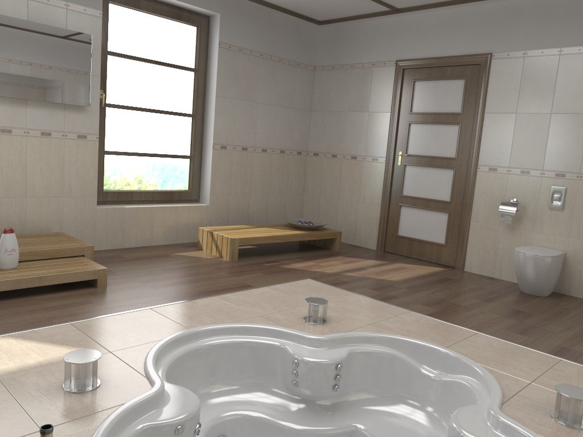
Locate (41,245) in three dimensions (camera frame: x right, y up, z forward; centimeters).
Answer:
(-186, -20, 375)

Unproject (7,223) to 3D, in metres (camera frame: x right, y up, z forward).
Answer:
(-2.31, -0.04, 4.12)

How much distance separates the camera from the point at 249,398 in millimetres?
2928

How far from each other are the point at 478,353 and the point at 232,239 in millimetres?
2458

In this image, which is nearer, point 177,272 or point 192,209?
point 177,272

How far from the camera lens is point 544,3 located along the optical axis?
14.7 feet

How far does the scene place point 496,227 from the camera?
4848mm

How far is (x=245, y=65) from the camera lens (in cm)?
560

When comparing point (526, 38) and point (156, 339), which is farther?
point (526, 38)

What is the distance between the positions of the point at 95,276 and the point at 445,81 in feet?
12.6

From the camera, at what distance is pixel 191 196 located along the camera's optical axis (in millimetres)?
5547

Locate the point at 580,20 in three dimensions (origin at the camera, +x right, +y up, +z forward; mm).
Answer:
(2450, 1682, 4281)

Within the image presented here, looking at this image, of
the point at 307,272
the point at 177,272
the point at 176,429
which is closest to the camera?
the point at 176,429

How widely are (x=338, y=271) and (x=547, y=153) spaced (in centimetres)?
214

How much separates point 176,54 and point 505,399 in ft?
14.4

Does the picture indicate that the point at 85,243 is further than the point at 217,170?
No

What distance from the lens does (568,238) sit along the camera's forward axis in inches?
174

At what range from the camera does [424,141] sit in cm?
539

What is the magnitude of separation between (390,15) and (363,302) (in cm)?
339

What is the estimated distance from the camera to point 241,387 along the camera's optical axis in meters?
2.96

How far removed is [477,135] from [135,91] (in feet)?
11.0

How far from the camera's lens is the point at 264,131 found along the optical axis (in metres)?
5.95

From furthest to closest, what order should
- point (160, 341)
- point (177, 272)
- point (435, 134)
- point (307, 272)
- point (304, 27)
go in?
1. point (304, 27)
2. point (435, 134)
3. point (307, 272)
4. point (177, 272)
5. point (160, 341)
